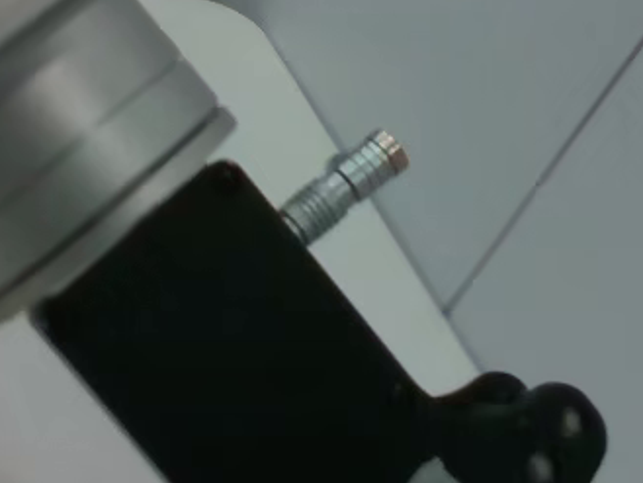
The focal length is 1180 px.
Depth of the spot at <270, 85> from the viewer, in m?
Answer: 0.794 metres
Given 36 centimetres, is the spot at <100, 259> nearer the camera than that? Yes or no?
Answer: yes
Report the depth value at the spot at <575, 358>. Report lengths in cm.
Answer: 57.6 centimetres
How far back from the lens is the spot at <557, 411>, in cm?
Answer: 20.4 centimetres
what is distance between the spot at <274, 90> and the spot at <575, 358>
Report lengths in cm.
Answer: 30.5 centimetres
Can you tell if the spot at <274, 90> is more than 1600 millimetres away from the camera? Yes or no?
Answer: no
